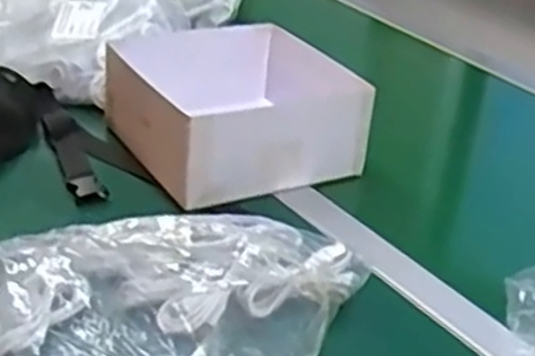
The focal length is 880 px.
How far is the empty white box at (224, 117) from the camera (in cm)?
89.1
